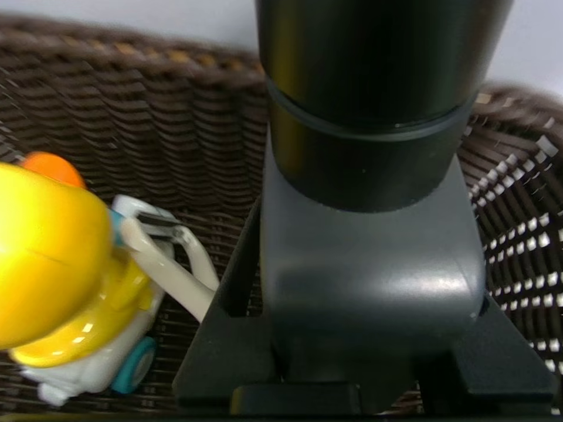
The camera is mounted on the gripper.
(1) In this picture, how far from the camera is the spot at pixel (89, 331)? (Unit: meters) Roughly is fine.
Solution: approximately 0.15 m
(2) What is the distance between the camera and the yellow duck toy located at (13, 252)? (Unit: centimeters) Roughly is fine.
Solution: approximately 10 cm
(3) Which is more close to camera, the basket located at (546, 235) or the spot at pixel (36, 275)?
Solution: the spot at pixel (36, 275)
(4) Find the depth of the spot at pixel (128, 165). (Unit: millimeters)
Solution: approximately 207 mm
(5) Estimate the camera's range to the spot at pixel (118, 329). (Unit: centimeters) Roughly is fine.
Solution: approximately 16 cm
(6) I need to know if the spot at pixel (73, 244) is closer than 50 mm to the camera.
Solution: no
